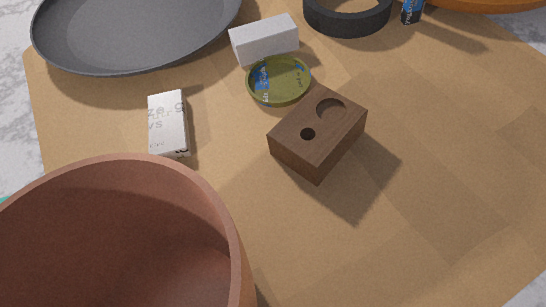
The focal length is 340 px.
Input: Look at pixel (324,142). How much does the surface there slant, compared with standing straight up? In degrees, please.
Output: 90
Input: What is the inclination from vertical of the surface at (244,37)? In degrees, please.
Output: 89
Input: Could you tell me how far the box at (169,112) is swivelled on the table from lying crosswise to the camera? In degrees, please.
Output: 77
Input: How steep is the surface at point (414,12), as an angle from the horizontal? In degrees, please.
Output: 90
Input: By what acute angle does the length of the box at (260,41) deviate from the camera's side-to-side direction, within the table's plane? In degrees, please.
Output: 20
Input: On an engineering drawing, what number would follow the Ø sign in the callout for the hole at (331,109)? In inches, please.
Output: 1
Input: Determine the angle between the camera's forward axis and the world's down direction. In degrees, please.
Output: 32
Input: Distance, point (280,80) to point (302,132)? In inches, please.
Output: 3
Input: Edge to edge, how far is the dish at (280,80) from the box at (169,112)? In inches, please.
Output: 2
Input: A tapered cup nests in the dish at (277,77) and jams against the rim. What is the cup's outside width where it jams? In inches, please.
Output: 2
